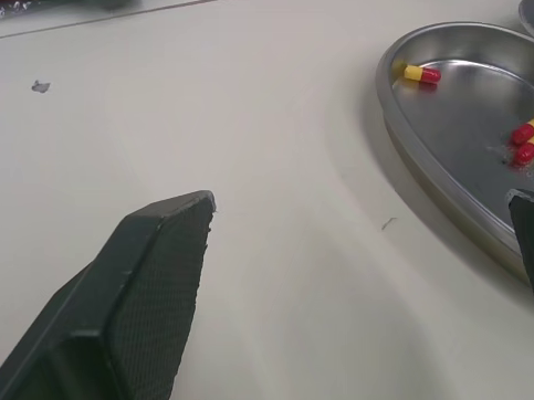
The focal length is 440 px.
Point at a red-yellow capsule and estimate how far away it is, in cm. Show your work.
Location: (427, 75)
Edge pixels: (404, 71), (440, 77)
Span in the image = sqrt((440 - 404)^2 + (77 - 71)^2) = 36 px
Real span: about 1.9 cm
Distance from the camera = focal length * real span / span in the image = 440 * 1.9 / 36 = 23.2 cm
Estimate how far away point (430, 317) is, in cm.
14.0
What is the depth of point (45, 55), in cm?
22.2
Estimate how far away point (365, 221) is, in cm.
16.5
